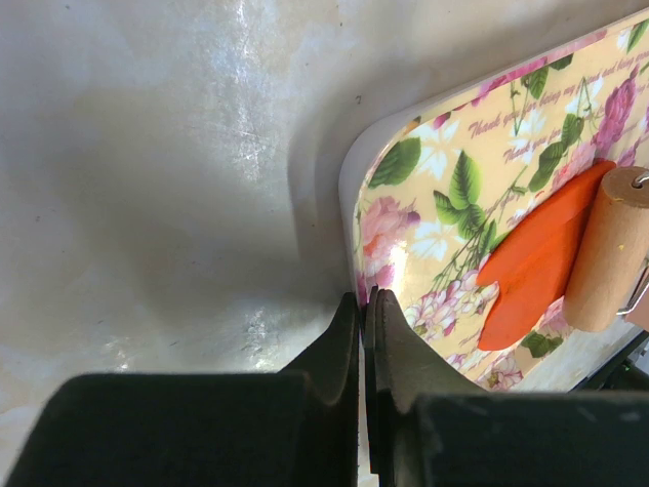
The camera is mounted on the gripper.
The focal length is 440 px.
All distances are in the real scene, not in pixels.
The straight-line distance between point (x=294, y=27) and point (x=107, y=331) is 7.9 centimeters.
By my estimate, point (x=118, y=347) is 11.1 centimeters from the camera.
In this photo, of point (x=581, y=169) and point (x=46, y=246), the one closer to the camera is point (x=46, y=246).
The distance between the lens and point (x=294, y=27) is 9.3 centimeters.
